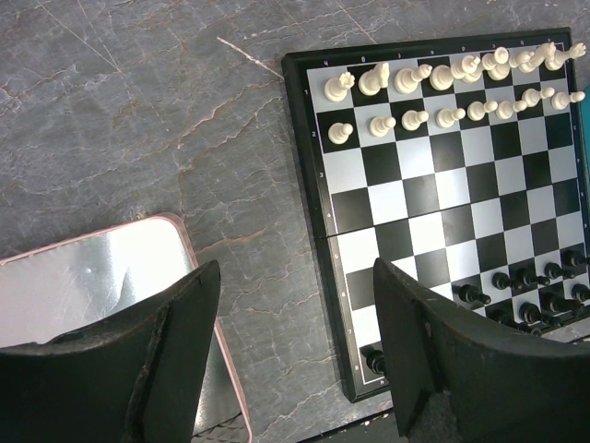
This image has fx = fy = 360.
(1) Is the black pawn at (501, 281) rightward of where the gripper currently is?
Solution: yes
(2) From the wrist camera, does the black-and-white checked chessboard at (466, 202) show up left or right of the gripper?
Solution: Going by the photo, right.
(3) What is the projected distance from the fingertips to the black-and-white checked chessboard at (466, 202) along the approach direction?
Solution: About 5.3 inches.
